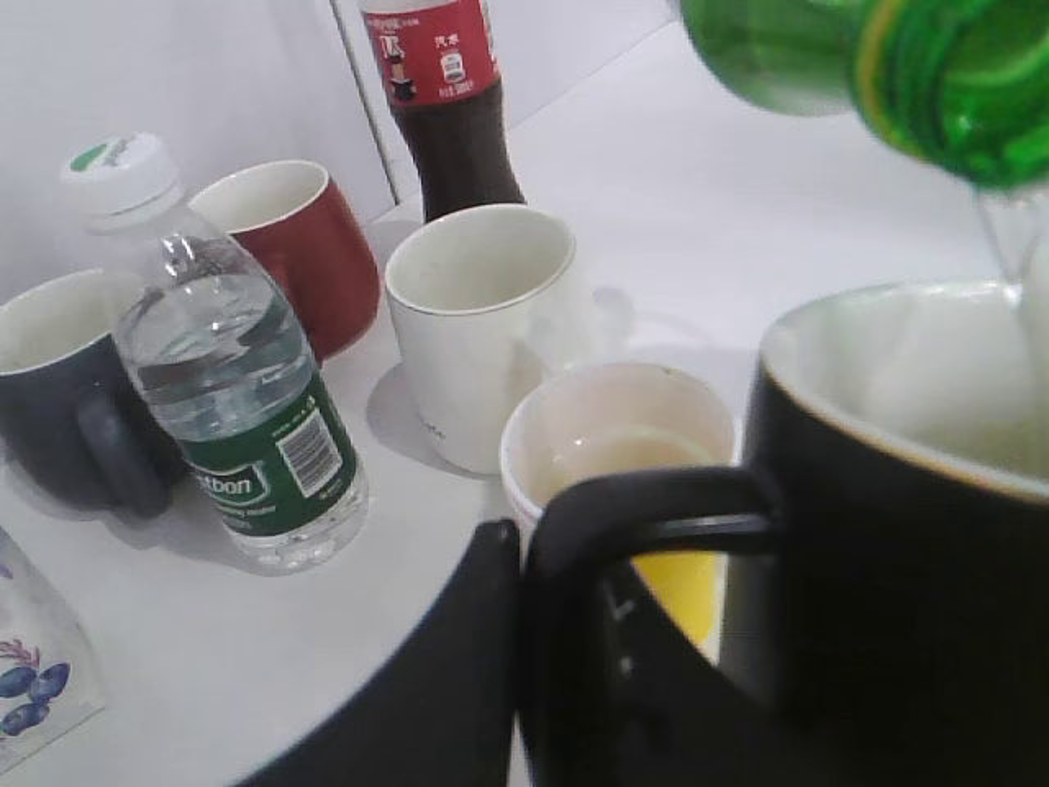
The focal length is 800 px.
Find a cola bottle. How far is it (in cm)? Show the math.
Position in the image: (451, 99)
Opposite edges: (392, 113), (500, 88)
Span in pixels = √((500 − 392)² + (113 − 88)²) = 111 px
Real span ≈ 5.8 cm
Depth = focal length × real span / span in pixels = 800 × 5.8 / 111 = 41.8 cm
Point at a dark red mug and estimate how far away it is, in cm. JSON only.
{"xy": [287, 246], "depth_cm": 41.5}
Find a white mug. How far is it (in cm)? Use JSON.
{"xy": [484, 336], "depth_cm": 31.3}
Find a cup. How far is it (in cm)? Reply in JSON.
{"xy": [902, 541], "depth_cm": 7.7}
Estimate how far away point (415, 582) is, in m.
0.318
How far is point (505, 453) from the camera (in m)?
0.247
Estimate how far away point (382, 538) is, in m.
0.339
